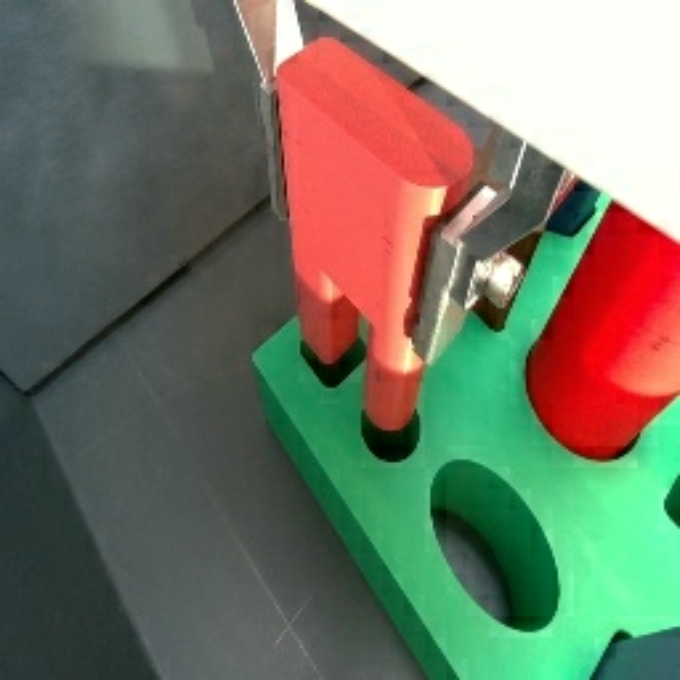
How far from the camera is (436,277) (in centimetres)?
11.3

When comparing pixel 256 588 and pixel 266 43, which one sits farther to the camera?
pixel 256 588

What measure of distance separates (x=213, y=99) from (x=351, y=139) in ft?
0.690

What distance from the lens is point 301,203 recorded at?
14.9 centimetres

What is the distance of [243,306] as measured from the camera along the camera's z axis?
27.6cm

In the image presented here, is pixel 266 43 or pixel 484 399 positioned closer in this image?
pixel 266 43

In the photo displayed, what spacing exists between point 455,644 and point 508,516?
53 mm

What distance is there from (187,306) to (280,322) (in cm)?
6.3

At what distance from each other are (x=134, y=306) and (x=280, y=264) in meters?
0.100

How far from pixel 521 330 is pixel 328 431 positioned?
0.104 metres

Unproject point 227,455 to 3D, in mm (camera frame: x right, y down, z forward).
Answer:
(-58, 47, 231)

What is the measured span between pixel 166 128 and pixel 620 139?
10.76 inches

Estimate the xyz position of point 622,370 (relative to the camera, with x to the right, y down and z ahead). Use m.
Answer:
(0.101, 0.007, 0.143)

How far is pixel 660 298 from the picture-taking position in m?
0.122

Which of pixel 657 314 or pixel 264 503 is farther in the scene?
pixel 264 503

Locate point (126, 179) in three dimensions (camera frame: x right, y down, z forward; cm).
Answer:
(-13.1, -7.8, 26.3)

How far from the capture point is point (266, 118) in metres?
0.143

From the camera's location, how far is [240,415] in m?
0.241

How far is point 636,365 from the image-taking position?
5.46 inches

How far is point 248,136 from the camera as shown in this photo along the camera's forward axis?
30.1 centimetres

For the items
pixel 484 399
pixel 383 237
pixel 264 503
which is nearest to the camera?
pixel 383 237

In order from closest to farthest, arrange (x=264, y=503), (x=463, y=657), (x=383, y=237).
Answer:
(x=383, y=237)
(x=463, y=657)
(x=264, y=503)

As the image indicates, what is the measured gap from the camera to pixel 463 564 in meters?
0.205
